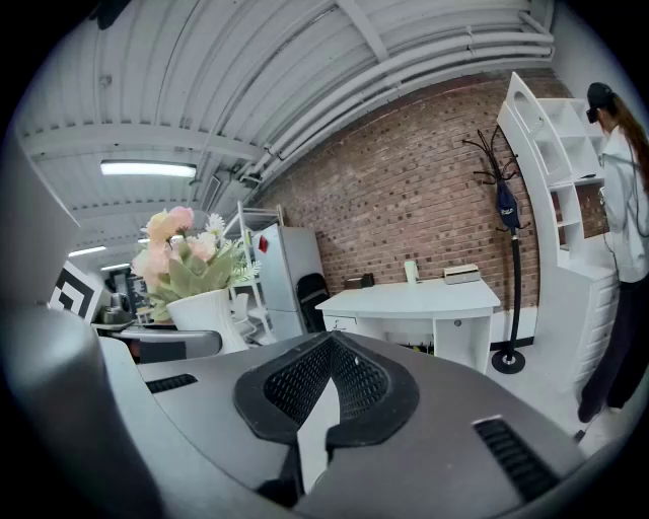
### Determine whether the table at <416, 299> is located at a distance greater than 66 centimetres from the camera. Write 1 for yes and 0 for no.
1

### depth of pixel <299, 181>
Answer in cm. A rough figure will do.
That's 190 centimetres.

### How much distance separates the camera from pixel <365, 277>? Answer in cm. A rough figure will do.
146 centimetres or so.

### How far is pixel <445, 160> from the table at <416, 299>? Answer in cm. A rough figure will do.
Best guess: 114 centimetres.

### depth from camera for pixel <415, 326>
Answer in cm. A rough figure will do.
It's 122 centimetres away.

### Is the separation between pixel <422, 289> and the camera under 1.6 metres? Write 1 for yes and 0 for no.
1

